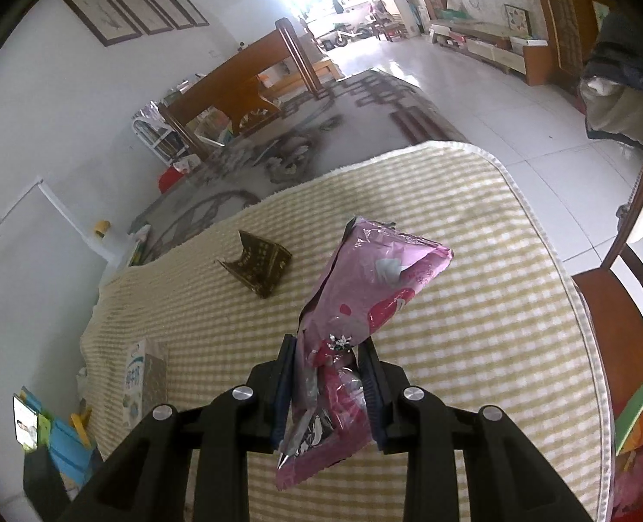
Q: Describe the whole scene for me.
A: Two black gripper jaws are around a shiny pink package above a table covered with a beige and white checked cloth. A small dark brown and gold wrapper and a box also rest on the cloth. Wooden chairs, white walls with framed pictures and a pale tiled floor are visible around the table.
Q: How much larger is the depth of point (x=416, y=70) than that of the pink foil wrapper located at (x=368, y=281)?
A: 203.5 cm
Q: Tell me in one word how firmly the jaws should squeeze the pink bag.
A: Gently
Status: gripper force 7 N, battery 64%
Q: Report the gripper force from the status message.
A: 7 N
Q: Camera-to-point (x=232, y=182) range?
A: 44.1 cm
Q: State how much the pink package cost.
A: Can't tell from the photo
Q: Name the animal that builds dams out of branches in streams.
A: Beavers build dams out of branches in streams.
